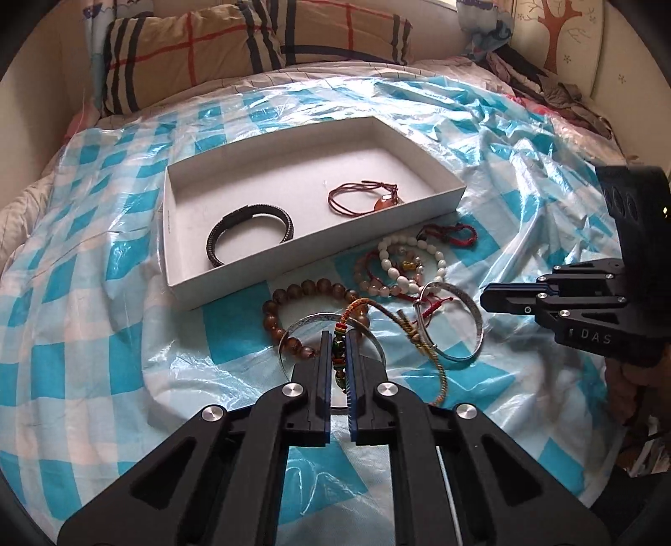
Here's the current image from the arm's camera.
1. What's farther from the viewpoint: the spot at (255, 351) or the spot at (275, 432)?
spot at (255, 351)
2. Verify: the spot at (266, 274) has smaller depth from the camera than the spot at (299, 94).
yes
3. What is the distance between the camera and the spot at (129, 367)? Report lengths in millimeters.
146
